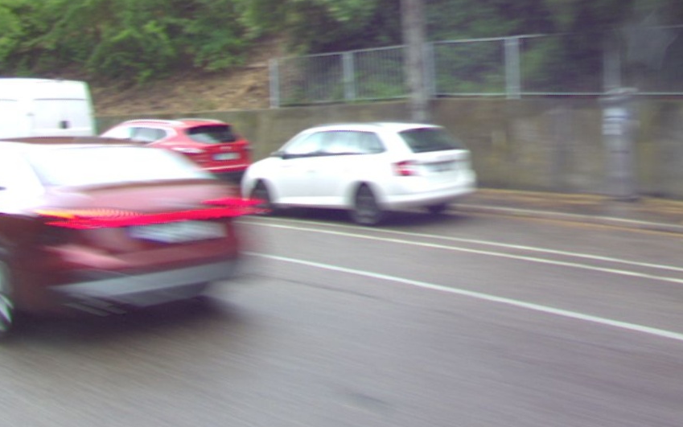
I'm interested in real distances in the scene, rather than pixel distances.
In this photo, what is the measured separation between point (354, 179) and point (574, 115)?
4532mm

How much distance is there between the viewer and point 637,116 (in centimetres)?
1255

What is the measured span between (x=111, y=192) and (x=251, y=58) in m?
19.5

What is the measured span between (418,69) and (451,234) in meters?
6.54

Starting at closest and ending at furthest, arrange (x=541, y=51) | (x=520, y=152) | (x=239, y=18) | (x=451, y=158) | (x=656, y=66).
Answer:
(x=451, y=158)
(x=656, y=66)
(x=520, y=152)
(x=541, y=51)
(x=239, y=18)

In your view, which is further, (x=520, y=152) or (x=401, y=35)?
(x=401, y=35)

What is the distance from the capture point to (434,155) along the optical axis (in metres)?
11.4

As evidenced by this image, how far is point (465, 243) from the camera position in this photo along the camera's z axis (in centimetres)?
987

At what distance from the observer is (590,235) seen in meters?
10.0

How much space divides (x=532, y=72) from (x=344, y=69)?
5.34 metres

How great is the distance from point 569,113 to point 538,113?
699mm

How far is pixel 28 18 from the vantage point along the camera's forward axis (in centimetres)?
2751

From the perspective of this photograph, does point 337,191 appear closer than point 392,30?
Yes

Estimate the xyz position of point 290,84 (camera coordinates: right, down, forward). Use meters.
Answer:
(-1.30, -3.32, 21.56)

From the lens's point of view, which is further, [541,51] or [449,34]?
[449,34]

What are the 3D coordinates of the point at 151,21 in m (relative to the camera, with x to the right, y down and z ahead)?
(-5.51, -5.58, 24.66)

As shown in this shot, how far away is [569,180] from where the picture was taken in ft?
45.1

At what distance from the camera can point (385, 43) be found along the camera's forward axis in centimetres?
1906

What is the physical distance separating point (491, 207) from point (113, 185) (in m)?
7.76

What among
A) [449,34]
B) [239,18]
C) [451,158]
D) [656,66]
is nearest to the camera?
[451,158]

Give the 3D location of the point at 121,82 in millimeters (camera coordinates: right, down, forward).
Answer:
(-6607, -3953, 25815)

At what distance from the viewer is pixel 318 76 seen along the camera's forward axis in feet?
67.5

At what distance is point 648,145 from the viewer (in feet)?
41.0
